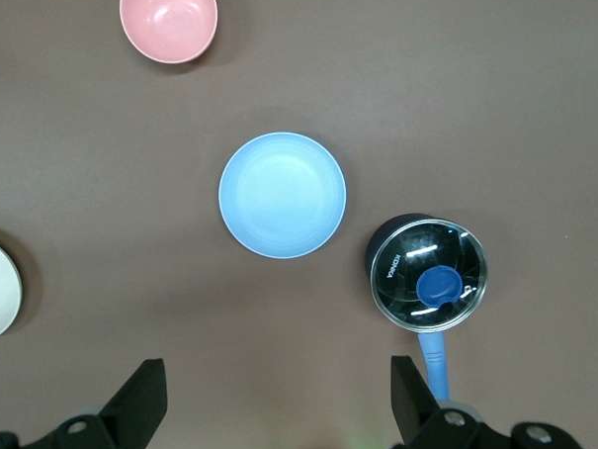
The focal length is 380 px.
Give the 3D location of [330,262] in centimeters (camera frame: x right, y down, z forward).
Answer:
(5.3, 6.4, 64.5)

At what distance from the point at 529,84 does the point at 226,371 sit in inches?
27.06

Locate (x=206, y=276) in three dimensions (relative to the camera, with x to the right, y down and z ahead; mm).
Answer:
(-157, 88, 651)

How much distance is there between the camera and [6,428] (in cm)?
69.1

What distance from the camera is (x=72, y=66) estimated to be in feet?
1.960

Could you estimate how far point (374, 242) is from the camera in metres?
0.607

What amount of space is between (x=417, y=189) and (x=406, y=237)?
0.344ft

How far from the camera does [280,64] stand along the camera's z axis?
23.28 inches

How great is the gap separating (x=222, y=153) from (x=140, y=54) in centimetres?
19.5

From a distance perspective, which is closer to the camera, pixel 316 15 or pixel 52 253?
pixel 316 15

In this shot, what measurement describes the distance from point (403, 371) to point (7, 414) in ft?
2.760

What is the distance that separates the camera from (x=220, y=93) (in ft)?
1.979

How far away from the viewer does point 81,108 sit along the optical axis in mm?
608

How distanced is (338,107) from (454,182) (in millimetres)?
223

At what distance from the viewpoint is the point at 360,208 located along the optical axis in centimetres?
62.9

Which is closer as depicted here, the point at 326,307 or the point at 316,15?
the point at 316,15

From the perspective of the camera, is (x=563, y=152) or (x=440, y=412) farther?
(x=563, y=152)

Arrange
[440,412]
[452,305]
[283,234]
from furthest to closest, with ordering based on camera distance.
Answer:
1. [283,234]
2. [452,305]
3. [440,412]

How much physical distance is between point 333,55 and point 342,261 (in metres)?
0.328

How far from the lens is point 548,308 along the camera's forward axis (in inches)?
25.51

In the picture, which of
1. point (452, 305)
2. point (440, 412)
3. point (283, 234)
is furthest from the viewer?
point (283, 234)

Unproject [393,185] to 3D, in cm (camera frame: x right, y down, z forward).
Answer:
(15.4, -6.3, 62.0)

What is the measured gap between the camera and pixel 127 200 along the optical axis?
2.072 ft
